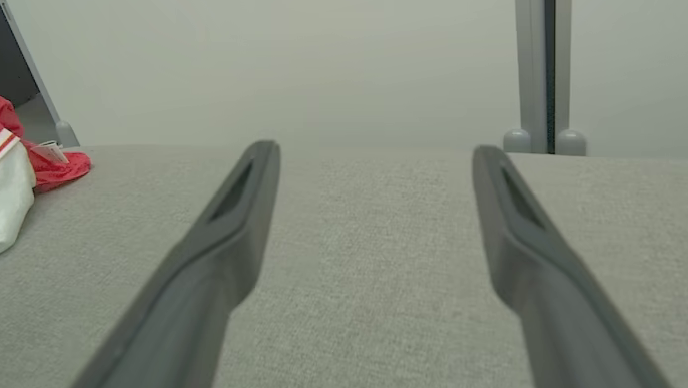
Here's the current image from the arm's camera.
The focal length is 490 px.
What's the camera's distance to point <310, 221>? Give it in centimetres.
Approximately 35.8 centimetres.
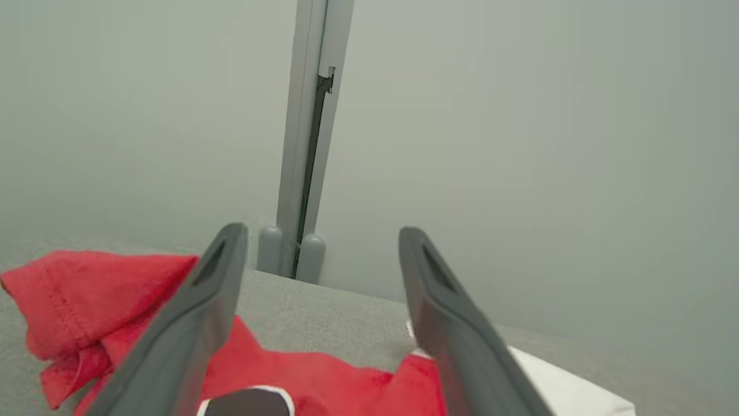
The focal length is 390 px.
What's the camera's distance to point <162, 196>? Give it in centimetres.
Approximately 60.0 centimetres.
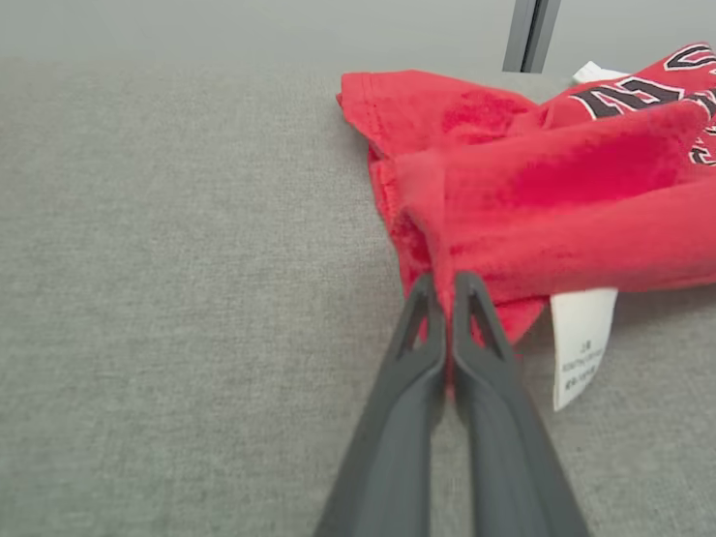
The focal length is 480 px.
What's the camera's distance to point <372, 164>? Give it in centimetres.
Approximately 24.2 centimetres.
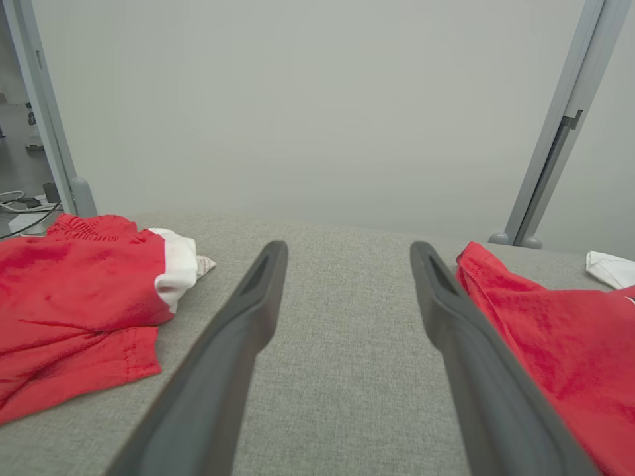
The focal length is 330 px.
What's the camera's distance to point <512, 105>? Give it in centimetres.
Approximately 52.4 centimetres.
